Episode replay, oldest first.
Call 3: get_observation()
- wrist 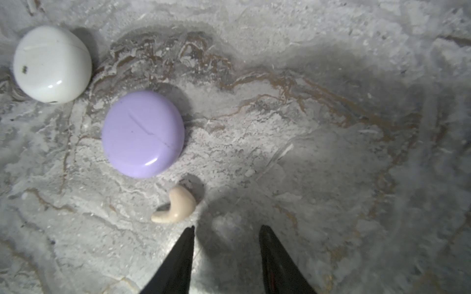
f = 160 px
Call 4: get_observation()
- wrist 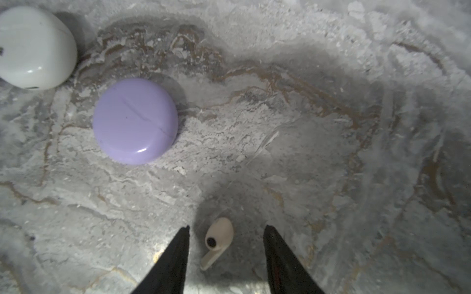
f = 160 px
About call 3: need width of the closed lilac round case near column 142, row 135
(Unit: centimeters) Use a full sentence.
The real width of the closed lilac round case near column 142, row 135 is roughly 4.8 cm.

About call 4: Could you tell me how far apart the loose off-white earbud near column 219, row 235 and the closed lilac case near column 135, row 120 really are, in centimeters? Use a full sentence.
As the crow flies, the loose off-white earbud near column 219, row 235 to the closed lilac case near column 135, row 120 is 8.0 cm.

